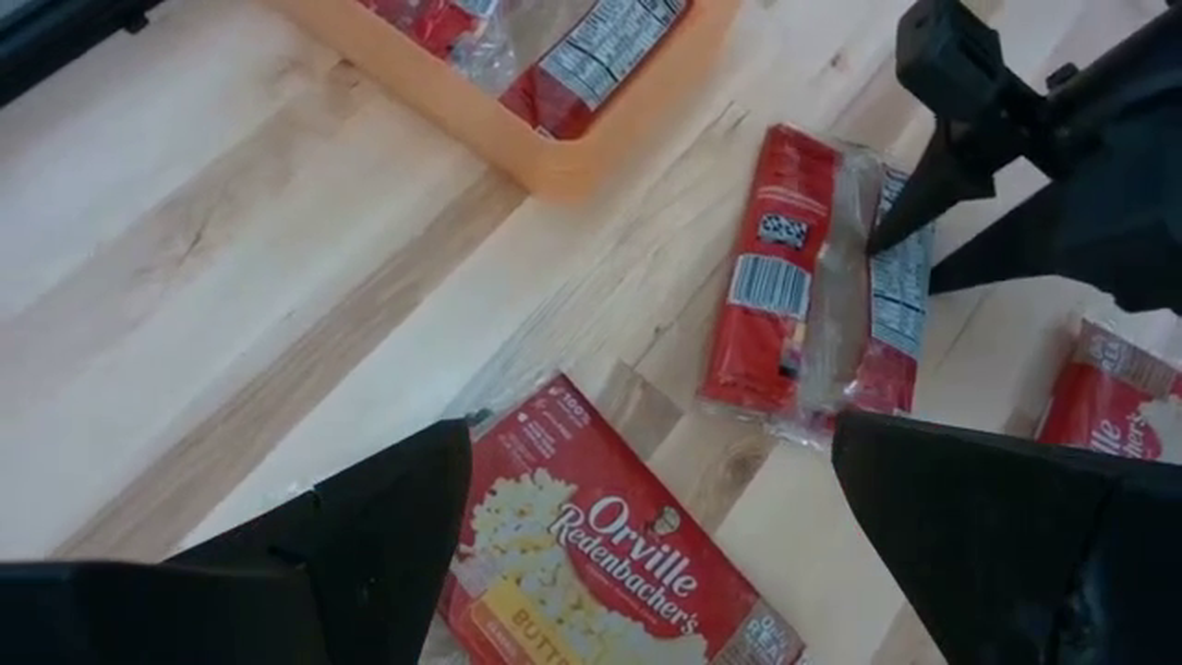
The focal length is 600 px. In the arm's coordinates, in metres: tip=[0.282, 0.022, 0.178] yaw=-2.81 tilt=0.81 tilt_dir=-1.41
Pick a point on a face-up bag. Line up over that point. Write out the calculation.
Face-up bag: pixel (610, 566)
Spot straight below the gripper: (552, 549)
Offset right in the picture ~ 0.026 m
Offset up in the picture ~ -0.007 m
Picture right, in the arm's axes = (cos(yaw), sin(yaw)) = (cos(-2.81), sin(-2.81)) = (-0.946, -0.326)
Picture up, in the arm's axes = (-sin(yaw), cos(yaw)) = (0.326, -0.946)
Move = offset right * picture right + offset up * picture up = 0.026 * (-0.946, -0.326) + (-0.007) * (0.326, -0.946) = (-0.027, -0.002) m
Goal = tip + move = (0.282, 0.022) + (-0.027, -0.002) = (0.255, 0.020) m
Distance to move = sqrt((-0.027)**2 + (-0.002)**2) = 0.027 m
Already lined up (within 0.02 m)? 0.027 >= 0.02, so no
